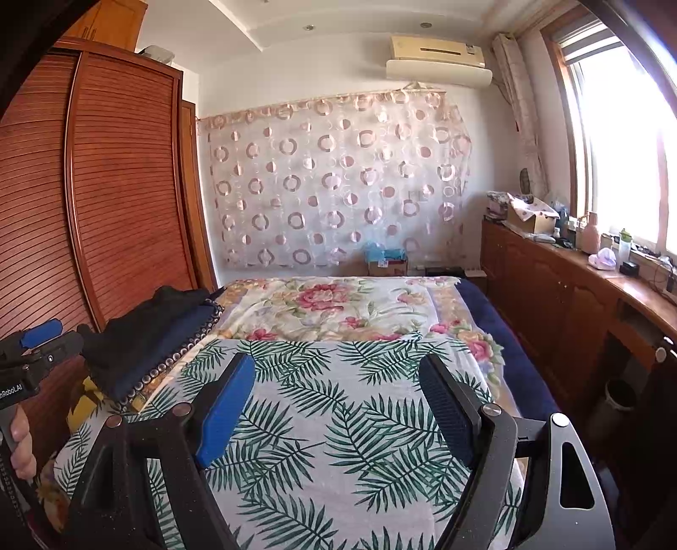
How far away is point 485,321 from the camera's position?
98.0 centimetres

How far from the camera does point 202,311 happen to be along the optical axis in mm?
473

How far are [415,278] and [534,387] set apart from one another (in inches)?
37.33

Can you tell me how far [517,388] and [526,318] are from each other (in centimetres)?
98.3

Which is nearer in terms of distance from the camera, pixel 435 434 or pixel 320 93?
pixel 435 434

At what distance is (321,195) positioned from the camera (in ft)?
6.470

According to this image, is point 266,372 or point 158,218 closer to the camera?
point 266,372

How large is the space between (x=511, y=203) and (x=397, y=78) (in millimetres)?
1274

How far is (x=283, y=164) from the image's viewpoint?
1899 millimetres

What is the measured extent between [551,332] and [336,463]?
4.649 ft

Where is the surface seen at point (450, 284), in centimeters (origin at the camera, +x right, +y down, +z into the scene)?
(61.8, -2.5, 135.9)

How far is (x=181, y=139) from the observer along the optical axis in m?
1.058

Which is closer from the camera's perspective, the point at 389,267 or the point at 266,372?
the point at 266,372

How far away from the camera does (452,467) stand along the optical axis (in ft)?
0.759

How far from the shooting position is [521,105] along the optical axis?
3.947 feet

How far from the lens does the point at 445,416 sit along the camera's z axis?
3.23 inches

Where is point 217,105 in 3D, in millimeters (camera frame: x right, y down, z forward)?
(-1064, -1622, 1718)

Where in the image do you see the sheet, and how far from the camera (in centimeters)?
(338,423), 31.5 centimeters
